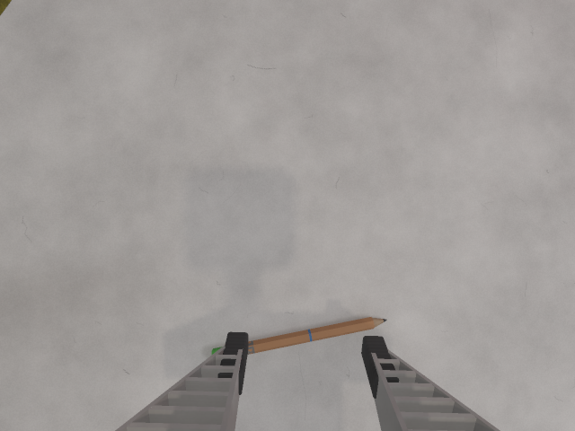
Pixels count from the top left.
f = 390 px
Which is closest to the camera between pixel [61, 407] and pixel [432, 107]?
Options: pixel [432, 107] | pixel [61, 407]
pixel [61, 407]
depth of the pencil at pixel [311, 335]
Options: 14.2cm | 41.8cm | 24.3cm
24.3cm
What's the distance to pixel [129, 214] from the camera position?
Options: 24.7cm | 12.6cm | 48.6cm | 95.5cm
24.7cm
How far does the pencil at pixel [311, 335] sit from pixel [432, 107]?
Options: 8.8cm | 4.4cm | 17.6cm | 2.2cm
17.6cm
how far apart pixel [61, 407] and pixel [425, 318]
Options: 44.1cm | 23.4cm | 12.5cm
23.4cm
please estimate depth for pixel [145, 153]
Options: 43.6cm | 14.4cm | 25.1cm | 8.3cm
25.1cm
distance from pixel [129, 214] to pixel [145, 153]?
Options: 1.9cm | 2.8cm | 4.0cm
4.0cm
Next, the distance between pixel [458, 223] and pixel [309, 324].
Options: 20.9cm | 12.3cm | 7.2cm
12.3cm
